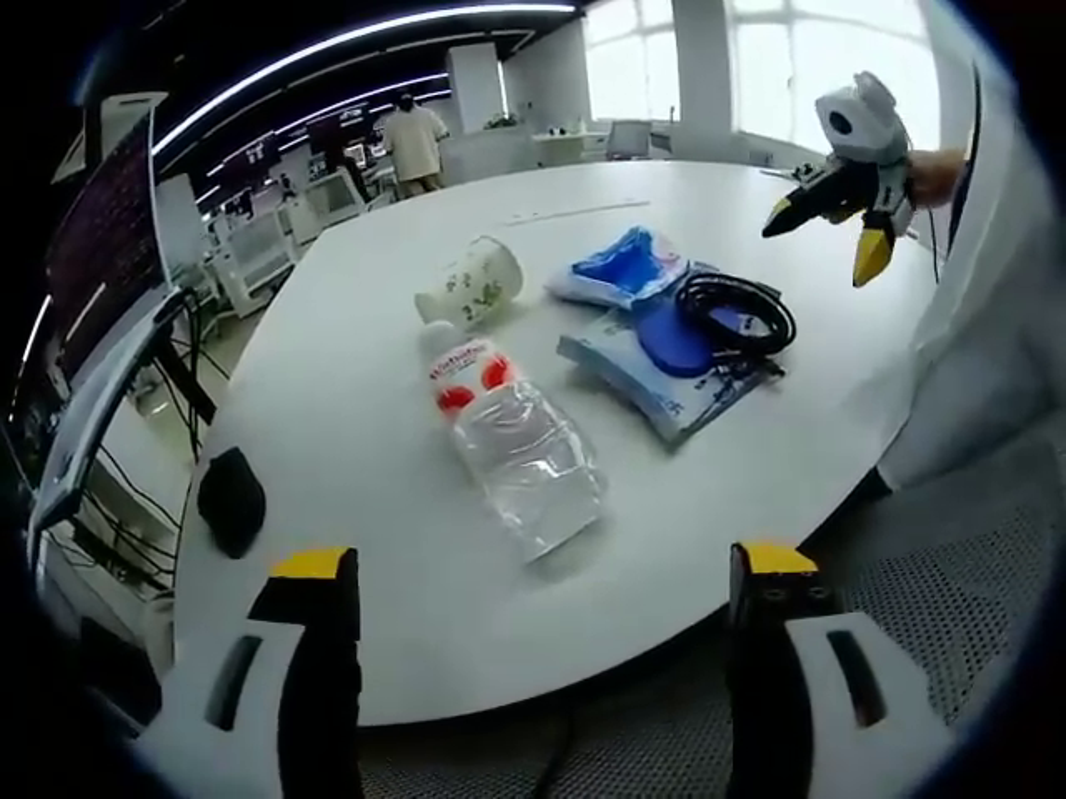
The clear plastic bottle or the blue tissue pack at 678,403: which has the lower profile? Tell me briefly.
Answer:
The blue tissue pack is less tall.
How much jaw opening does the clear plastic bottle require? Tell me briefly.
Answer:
That'd be about 5.0 cm.
